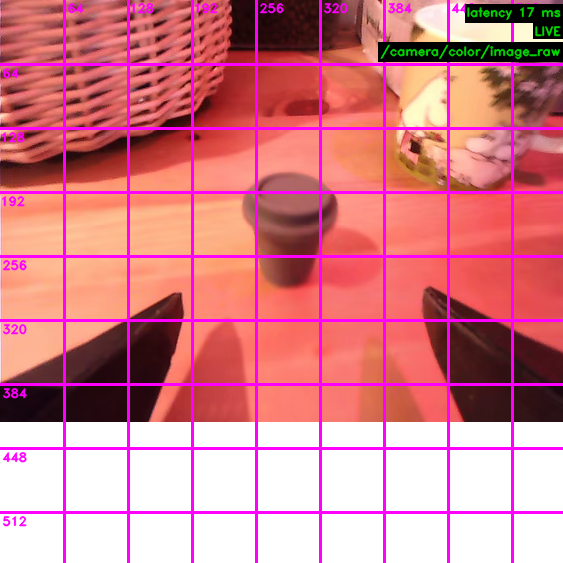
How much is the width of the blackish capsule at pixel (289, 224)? 3.2 cm
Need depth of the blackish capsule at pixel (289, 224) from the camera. 13.4 cm
